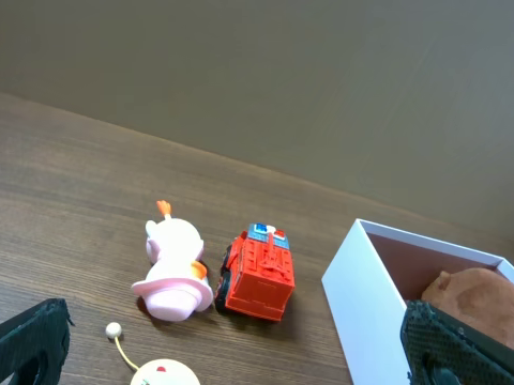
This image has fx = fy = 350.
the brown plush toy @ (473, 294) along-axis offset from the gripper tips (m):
0.196
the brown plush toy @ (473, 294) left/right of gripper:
right
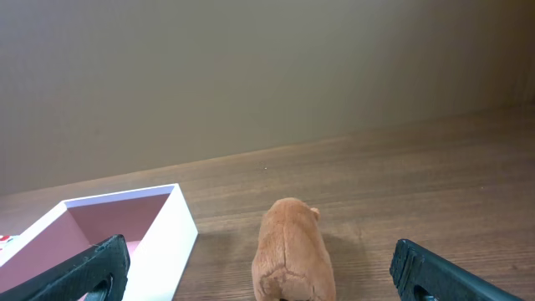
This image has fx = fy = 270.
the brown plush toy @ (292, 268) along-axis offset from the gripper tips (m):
0.105
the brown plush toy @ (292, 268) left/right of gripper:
right
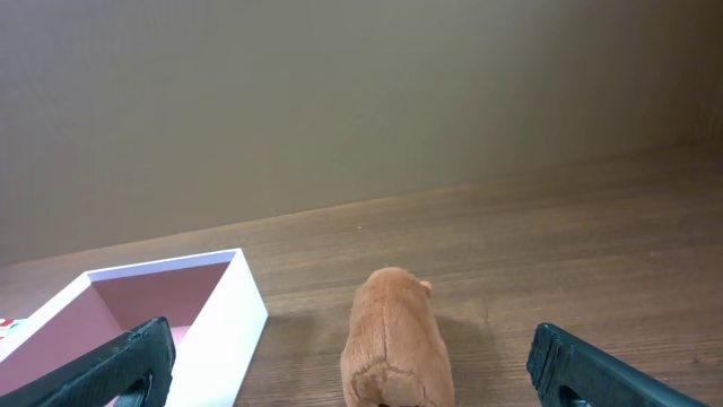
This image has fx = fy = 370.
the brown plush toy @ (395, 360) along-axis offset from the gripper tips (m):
0.106
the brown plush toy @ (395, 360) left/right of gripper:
right
